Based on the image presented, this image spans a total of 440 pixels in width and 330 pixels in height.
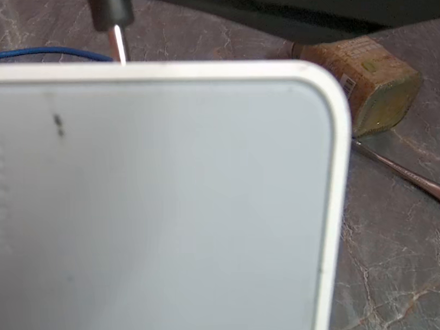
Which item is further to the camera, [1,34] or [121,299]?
[1,34]

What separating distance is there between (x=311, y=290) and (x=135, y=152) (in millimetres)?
40

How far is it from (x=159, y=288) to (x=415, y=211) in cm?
27.5

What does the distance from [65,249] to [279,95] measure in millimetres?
44

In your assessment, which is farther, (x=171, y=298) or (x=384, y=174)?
(x=384, y=174)

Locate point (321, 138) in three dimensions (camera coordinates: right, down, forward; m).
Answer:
(0.016, -0.004, 0.067)

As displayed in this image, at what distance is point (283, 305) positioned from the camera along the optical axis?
0.071 meters

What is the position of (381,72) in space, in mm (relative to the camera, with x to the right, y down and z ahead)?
(118, -65, 316)

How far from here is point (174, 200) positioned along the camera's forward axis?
0.206ft

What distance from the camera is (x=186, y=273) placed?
0.066 m

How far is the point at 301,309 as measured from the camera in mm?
72

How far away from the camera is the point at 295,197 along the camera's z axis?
0.223 ft

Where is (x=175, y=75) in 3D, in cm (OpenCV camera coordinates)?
(-0.8, -1.3, 5.9)

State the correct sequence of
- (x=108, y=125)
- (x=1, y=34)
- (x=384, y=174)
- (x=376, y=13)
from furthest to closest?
(x=1, y=34), (x=384, y=174), (x=376, y=13), (x=108, y=125)

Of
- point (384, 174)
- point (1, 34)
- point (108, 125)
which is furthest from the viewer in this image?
point (1, 34)

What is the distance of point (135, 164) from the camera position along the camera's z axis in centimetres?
6.0

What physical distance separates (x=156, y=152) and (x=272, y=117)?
0.066 feet

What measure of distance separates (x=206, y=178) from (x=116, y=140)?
0.016 meters

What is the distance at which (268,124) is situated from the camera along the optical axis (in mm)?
65

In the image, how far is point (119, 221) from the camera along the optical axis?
0.201 ft

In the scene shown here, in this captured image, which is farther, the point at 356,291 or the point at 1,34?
the point at 1,34

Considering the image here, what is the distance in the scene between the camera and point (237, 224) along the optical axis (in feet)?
0.217
